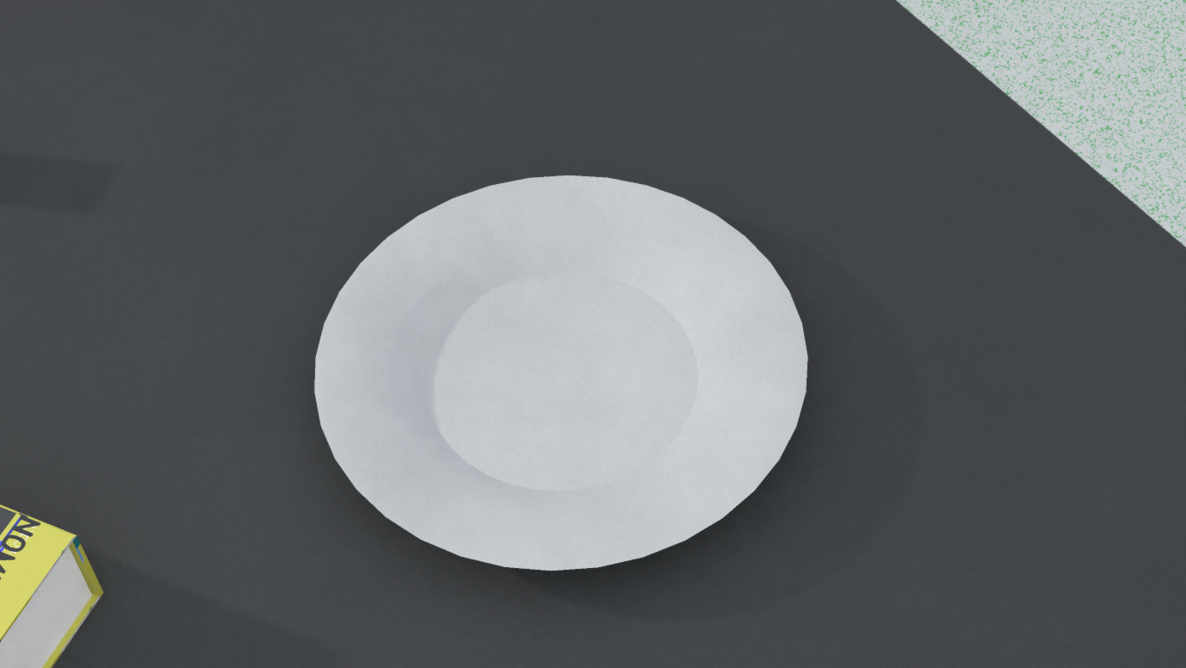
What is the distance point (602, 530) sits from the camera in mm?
536

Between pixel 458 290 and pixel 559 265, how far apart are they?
0.034 meters

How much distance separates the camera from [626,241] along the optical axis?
0.605 m

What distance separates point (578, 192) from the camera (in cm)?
61.5

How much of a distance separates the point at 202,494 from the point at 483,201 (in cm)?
13.3

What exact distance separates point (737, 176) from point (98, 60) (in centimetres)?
23.8

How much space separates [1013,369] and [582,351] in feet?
0.442

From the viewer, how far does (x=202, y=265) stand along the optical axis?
2.026ft

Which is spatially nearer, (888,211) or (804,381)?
(804,381)

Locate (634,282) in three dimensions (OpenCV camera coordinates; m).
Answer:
(0.013, -0.017, 0.601)

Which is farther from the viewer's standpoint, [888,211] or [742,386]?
[888,211]

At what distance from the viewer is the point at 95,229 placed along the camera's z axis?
2.064 feet

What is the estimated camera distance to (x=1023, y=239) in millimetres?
613

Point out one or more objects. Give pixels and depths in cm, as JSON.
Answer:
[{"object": "plate", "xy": [561, 372], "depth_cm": 58.1}]

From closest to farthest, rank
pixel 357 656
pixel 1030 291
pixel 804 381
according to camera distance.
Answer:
1. pixel 357 656
2. pixel 804 381
3. pixel 1030 291

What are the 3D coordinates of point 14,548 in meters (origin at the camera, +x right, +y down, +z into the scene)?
(-0.159, 0.059, 0.514)

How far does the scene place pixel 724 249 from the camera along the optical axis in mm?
598

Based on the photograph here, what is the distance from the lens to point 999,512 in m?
0.549
